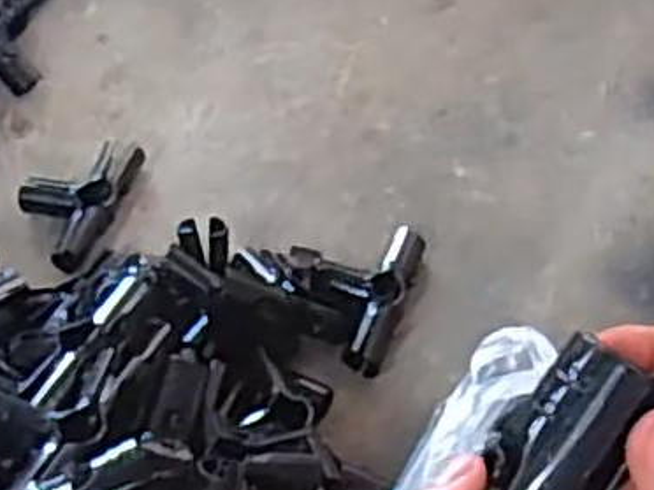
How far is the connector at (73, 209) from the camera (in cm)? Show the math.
Edges: (24, 213), (139, 146)
Real span ~ 11.8 cm
Apparent span = sqrt((139 - 24)**2 + (213 - 146)**2) = 133 px
Focal length ~ 1130 px
Distance = focal length * real span / apparent span = 1130 * 11.8 / 133 = 100.3 cm
